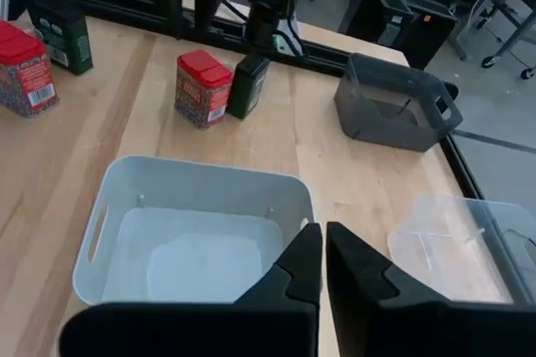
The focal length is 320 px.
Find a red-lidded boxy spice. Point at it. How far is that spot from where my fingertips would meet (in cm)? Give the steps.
Where the fingertips would meet: pixel (322, 233), depth ≈ 10.9 cm
Red-lidded boxy spice: pixel (204, 77), depth ≈ 39.7 cm
Ahead = object depth - fingertip depth = 39.7 - 10.9 = 28.8 cm
Right of the fingertips ≈ -11.7 cm
Down from the fingertips ≈ -14.2 cm
Total distance = sqrt(ahead^2 + right^2 + down^2) = sqrt(28.8^2 + (-11.7)^2 + (-14.2)^2) = 34.2 cm
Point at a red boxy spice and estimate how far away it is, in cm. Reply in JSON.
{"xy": [11, 59], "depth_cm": 32.3}
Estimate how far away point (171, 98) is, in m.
0.47
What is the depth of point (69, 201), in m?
0.33
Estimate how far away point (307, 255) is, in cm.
7.8
